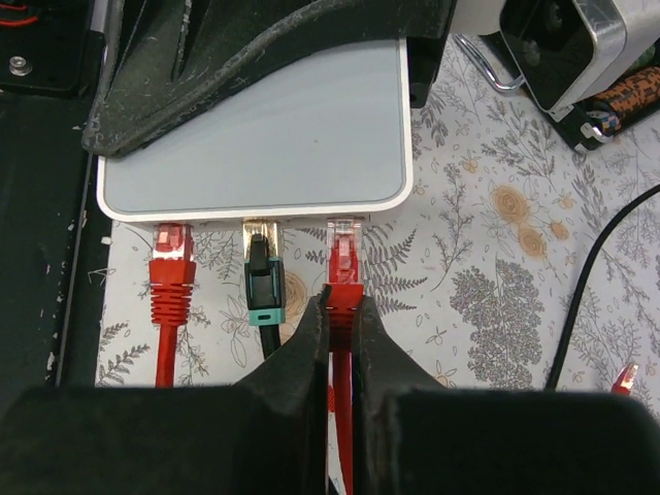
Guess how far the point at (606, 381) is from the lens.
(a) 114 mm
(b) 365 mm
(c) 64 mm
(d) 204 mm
b
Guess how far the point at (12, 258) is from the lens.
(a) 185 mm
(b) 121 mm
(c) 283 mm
c
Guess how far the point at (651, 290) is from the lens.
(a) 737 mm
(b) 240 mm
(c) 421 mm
c
